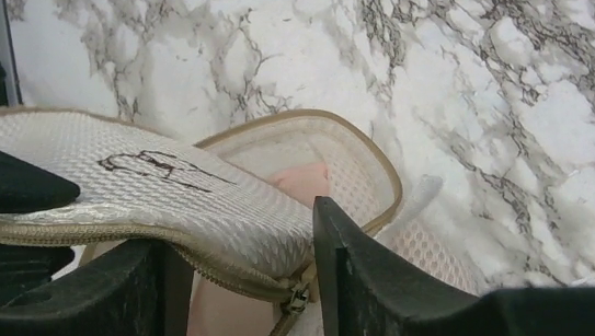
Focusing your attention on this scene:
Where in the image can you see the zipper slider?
(296, 299)

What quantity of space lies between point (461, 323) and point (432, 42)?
32.5 cm

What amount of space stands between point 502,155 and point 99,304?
0.919ft

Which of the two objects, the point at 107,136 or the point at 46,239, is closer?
the point at 46,239

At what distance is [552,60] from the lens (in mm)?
311

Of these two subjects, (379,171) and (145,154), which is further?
(379,171)

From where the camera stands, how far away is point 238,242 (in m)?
0.126

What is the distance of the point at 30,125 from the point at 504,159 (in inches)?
10.28

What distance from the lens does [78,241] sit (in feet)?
0.341

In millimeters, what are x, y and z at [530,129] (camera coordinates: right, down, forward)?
(144, -24, 300)

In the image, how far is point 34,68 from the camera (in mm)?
424

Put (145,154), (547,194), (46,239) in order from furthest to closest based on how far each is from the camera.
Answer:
(547,194) > (145,154) > (46,239)

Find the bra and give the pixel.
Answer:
[300, 180]

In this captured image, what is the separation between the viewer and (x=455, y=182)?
299 mm

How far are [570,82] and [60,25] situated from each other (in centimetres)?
42.7

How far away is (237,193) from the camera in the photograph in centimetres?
14.4

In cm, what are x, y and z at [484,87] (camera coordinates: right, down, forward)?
(12.3, -5.4, 31.6)

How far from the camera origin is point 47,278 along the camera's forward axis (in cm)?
10.5

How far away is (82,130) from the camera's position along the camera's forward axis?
0.461 feet
